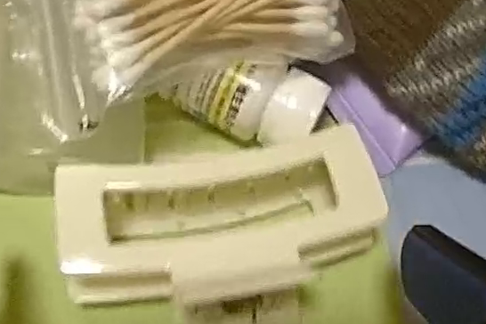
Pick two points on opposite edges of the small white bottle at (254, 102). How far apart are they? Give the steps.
True size ~ 4.7 cm
Opposite edges: (163, 96), (324, 107)
Apparent size = sqrt((324 - 163)**2 + (107 - 96)**2) = 161 px
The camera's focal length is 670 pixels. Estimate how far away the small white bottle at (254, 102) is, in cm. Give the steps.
Depth = focal length * true size / apparent size = 670 * 4.7 / 161 = 19.6 cm
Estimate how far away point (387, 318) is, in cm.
17.7
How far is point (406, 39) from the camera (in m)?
0.184
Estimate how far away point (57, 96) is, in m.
0.163
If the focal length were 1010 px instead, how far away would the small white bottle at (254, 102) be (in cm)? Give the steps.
Depth = focal length * true size / apparent size = 1010 * 4.7 / 161 = 29.5 cm
